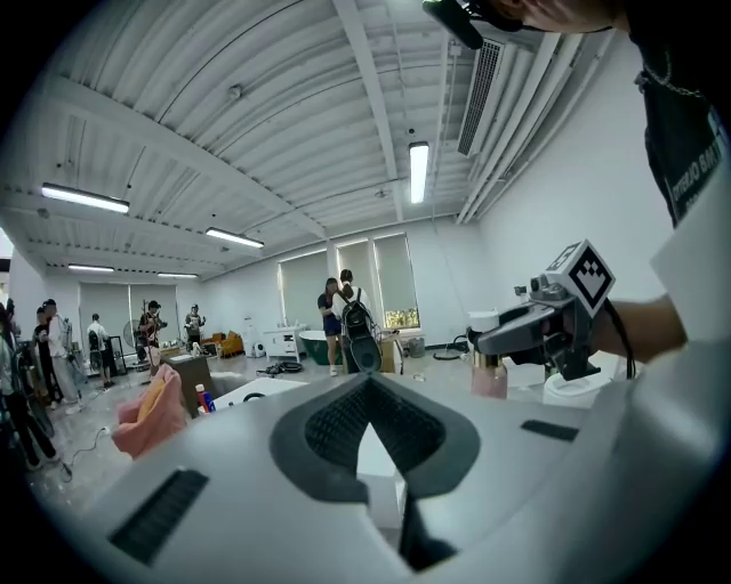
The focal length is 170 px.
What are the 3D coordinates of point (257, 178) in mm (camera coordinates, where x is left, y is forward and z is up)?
(1319, 1708, 1408)

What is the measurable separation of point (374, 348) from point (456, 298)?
2.206 meters

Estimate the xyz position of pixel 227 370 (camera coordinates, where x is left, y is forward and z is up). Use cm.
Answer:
(301.0, 303.2, -174.0)

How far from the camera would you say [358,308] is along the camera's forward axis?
75.99 inches

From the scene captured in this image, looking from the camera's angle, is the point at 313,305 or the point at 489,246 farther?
the point at 313,305

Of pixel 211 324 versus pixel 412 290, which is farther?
pixel 211 324

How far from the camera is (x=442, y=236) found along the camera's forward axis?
328.3cm

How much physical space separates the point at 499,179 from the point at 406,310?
2789 millimetres

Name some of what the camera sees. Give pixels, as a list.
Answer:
- bottle (490, 371)

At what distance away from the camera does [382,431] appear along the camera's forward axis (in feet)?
0.282

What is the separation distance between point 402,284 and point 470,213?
6.254 feet

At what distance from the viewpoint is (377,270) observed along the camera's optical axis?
12.160 ft

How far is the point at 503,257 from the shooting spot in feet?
7.963

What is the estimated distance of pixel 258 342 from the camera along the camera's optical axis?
4230 mm

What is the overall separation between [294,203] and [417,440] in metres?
3.037

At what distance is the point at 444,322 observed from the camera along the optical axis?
323.7 cm

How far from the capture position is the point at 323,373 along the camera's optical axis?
280.4cm
